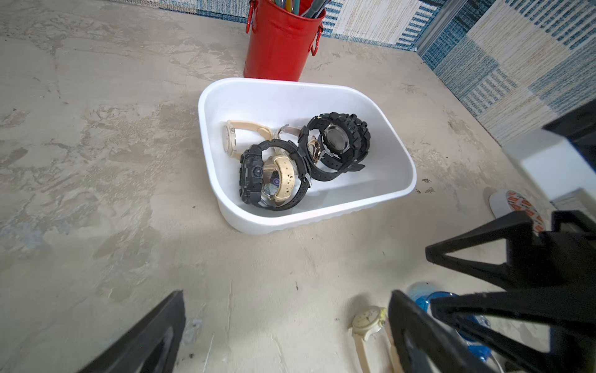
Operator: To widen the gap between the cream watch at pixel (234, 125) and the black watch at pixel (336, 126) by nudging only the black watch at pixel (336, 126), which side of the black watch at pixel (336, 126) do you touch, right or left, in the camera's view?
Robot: left
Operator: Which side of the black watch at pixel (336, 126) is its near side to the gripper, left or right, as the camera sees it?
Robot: left
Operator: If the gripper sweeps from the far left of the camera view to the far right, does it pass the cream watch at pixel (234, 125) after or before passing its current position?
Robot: before
